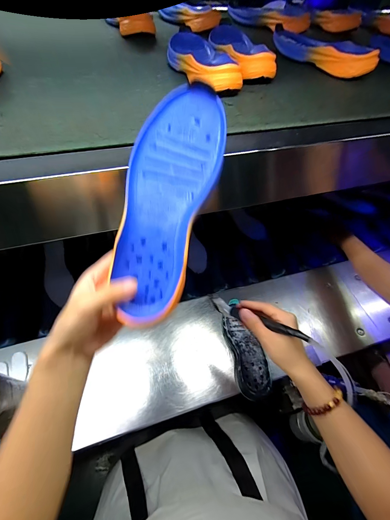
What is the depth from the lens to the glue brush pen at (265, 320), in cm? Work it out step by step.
Opposite edges: (212, 303), (311, 339)
Actual size across the view: about 16.0 cm
Size in pixels = sqrt((311 - 212)^2 + (339 - 303)^2) = 105 px
Focal length: about 240 px
Depth = focal length * actual size / size in pixels = 240 * 16.0 / 105 = 36.6 cm
